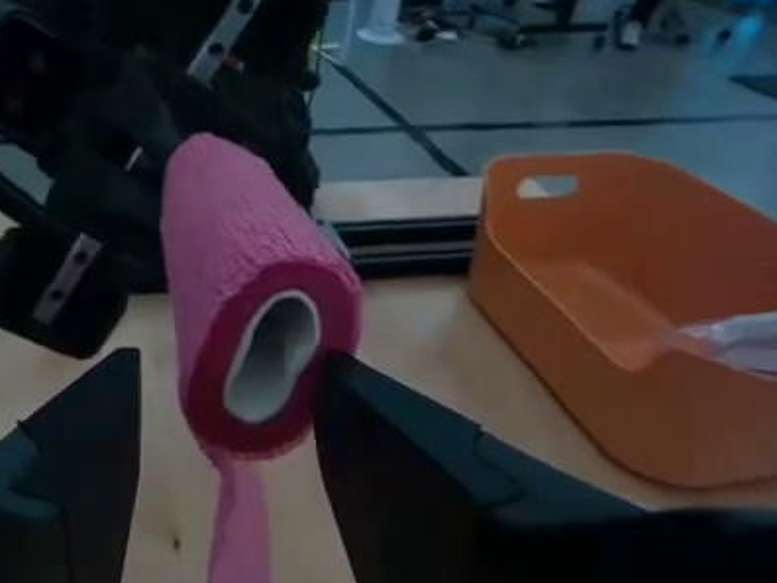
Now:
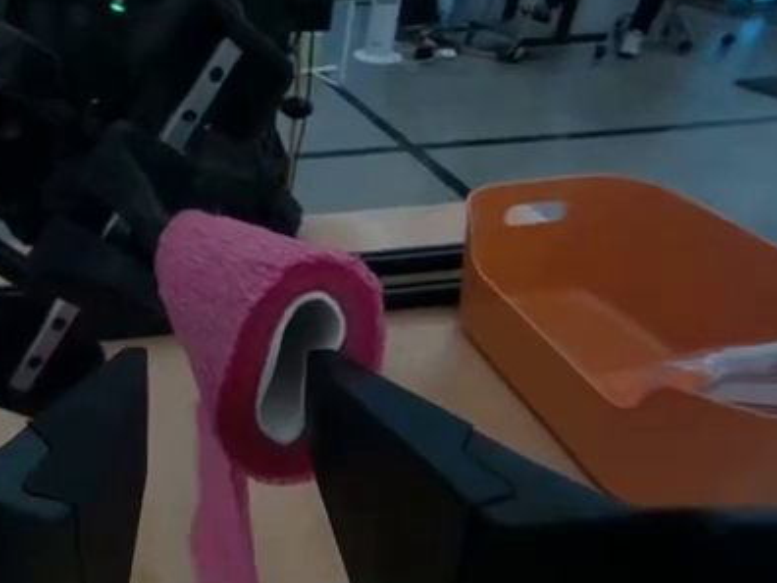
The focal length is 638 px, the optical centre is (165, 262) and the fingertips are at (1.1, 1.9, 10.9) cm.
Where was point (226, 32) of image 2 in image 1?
out of view
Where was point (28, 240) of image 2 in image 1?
[50, 172]
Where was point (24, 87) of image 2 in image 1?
[49, 17]
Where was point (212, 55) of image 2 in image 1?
out of view
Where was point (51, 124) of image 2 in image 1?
[77, 55]
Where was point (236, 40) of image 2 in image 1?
out of view
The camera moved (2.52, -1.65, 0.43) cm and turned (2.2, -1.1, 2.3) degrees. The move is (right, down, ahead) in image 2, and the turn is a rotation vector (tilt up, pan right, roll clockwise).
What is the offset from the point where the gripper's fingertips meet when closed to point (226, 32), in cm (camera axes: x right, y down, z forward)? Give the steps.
Match in image 1: out of view, so can't triangulate
Depth by eye: about 24.9 cm
Right of the camera = (x - centre x) * depth / focal length = (226 - 165) * 24.9 / 638 = 2.4 cm
Down from the camera = (y - centre y) * depth / focal length = (32 - 262) * 24.9 / 638 = -9.0 cm
From the fingertips = (right, down, depth) - fingertips = (2.4, -9.0, 24.9) - (1.1, 1.9, 10.9) = (1.3, -10.9, 14.0) cm
Would the fingertips close on that exact spot? no
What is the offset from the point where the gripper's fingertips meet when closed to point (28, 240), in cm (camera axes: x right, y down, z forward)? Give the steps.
Match in image 1: (50, 172)
Lens distortion: small
Without the rotation = (50, 172) rotated by (-2.2, 1.1, -2.3) degrees = (60, 202)
Shift in y = 202 - 240 = -38 px
Pixels from centre = 202 - 262 = -60 px
Depth = (focal length * move down - pixels from centre * move ahead) / shift = (638 * (-1.65) - (-60) * 0.43) / (-38) = (-1052.7 - (-25.8)) / (-38) = -1026.9 / (-38) = 27.0 cm
Right of the camera = (x - centre x) * depth / focal length = (28 - 165) * 27.0 / 638 = -5.8 cm
Down from the camera = (y - centre y) * depth / focal length = (240 - 262) * 27.0 / 638 = -0.9 cm
From the fingertips = (right, down, depth) - fingertips = (-5.8, -0.9, 27.0) - (1.1, 1.9, 10.9) = (-6.9, -2.8, 16.1) cm
Would the fingertips close on that exact spot? no
